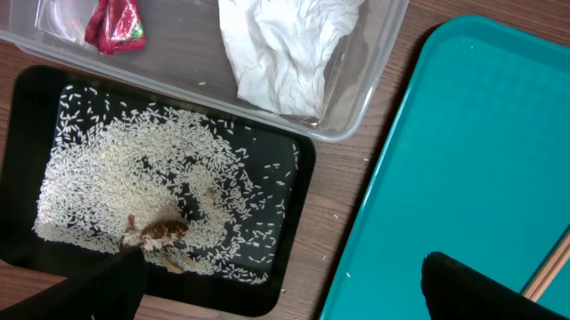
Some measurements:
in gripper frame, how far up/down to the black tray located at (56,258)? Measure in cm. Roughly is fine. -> It's 15cm down.
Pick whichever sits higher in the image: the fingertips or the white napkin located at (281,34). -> In the image, the white napkin located at (281,34) appears higher than the fingertips.
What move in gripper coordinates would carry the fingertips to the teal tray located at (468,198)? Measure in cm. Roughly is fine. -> Shift 20cm to the right, 10cm down and 19cm forward.
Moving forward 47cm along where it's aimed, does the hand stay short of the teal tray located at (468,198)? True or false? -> false
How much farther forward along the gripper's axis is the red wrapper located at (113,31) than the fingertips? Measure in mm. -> Approximately 214mm.
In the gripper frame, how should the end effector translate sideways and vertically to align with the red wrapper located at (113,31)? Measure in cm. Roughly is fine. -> Shift 16cm to the left and 6cm up.
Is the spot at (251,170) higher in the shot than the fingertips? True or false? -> True.
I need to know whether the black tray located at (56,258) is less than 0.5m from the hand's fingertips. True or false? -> true
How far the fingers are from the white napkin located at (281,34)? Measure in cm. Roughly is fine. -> Close to 22cm.
